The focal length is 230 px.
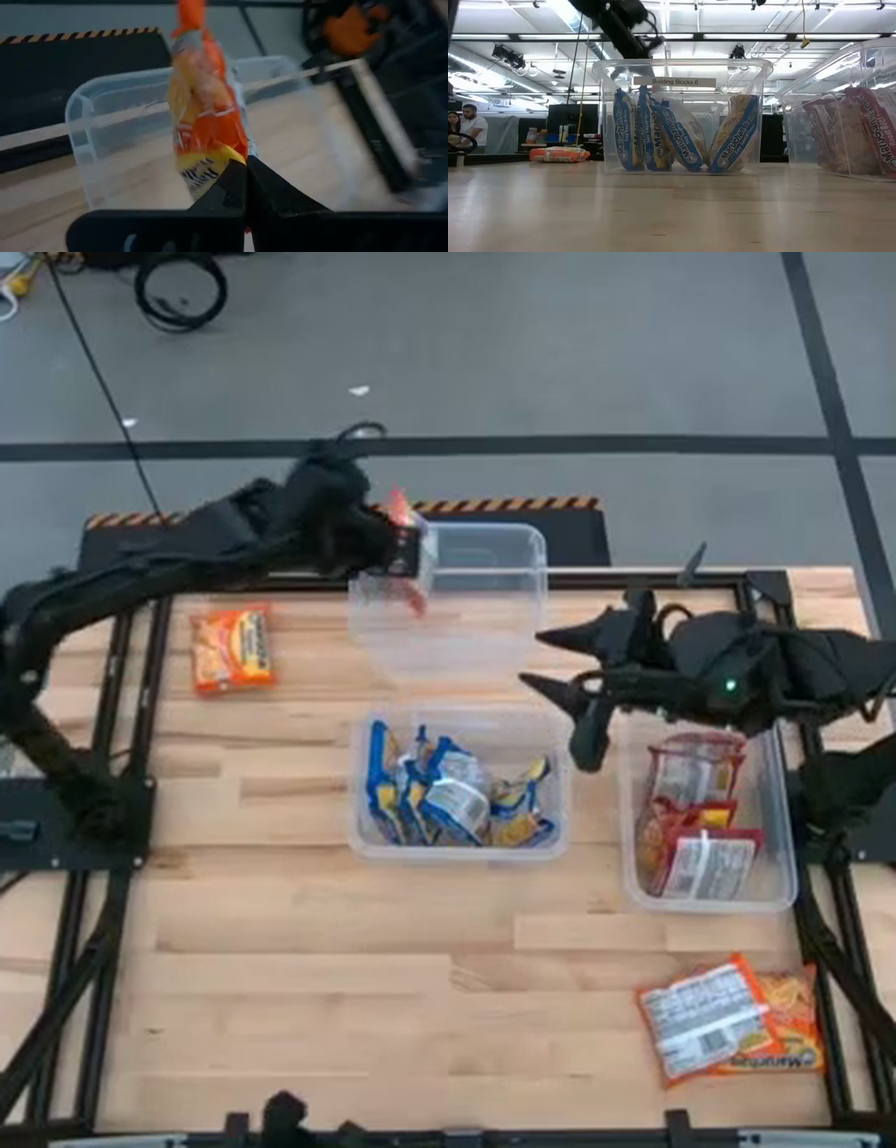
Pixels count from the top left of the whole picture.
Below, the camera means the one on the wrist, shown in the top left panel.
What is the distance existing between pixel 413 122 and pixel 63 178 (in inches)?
102.04

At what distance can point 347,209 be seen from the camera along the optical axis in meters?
0.437

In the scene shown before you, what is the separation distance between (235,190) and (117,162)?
0.830 feet

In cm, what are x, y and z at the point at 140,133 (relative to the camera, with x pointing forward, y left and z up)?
(30.3, 11.4, -0.7)

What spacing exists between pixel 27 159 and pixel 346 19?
7.145 ft

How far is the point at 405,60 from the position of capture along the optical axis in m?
2.281

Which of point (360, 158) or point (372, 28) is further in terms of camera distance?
point (372, 28)

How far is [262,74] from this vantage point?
431 millimetres

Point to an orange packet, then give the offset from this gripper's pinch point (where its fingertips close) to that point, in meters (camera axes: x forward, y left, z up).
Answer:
(203,105), offset (0.005, 0.021, 0.031)

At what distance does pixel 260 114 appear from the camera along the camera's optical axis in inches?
16.12

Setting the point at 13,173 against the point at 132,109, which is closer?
the point at 13,173

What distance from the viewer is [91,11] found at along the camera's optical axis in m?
1.237

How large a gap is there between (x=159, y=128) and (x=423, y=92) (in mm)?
2581

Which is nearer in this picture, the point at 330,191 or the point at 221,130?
the point at 221,130

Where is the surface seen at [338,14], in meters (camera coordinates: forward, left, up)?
(1.857, -0.932, 0.944)

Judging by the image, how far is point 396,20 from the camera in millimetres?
2129

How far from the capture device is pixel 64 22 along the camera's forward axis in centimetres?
115.1

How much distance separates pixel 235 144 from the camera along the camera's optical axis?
0.106 meters
